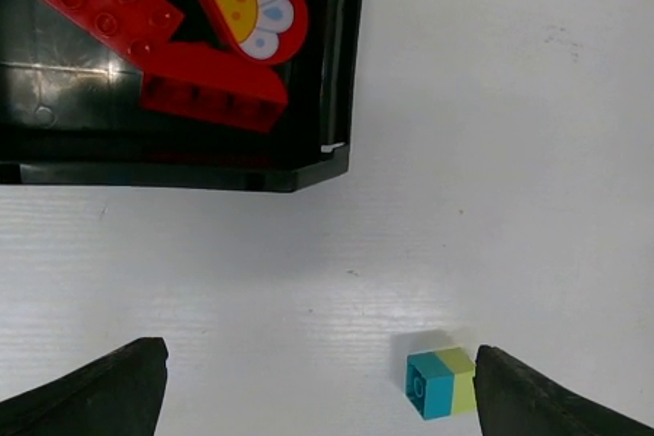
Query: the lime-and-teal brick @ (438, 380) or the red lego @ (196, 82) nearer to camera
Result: Checking the lime-and-teal brick @ (438, 380) against the red lego @ (196, 82), the one with less depth is the red lego.
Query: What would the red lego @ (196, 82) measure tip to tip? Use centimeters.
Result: The object referred to as the red lego @ (196, 82) is roughly 6.3 cm long.
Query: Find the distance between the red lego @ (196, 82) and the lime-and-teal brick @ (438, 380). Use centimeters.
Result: The direct distance between the red lego @ (196, 82) and the lime-and-teal brick @ (438, 380) works out to 22.3 cm.
